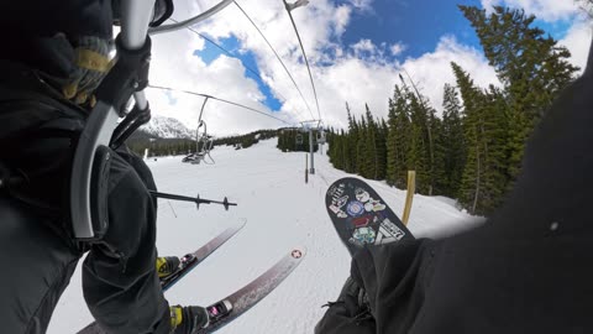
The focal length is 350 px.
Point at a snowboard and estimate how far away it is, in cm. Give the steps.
Location: (362, 215)
Edge pixels: (328, 189), (397, 241)
Size in pixels = √((397 − 328)² + (241 − 189)²) = 86 px
Real size ≈ 45.7 cm
Depth = focal length × real size ÷ size in pixels = 350 × 45.7 ÷ 86 = 186.0 cm
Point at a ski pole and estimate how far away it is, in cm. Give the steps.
Location: (193, 199)
Edge pixels: (148, 191), (236, 204)
Size in pixels = √((236 − 148)² + (204 − 191)²) = 89 px
Real size ≈ 54.6 cm
Depth = focal length × real size ÷ size in pixels = 350 × 54.6 ÷ 89 = 214.7 cm
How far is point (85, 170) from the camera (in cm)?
86.9
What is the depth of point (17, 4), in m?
0.872
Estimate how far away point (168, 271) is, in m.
1.810
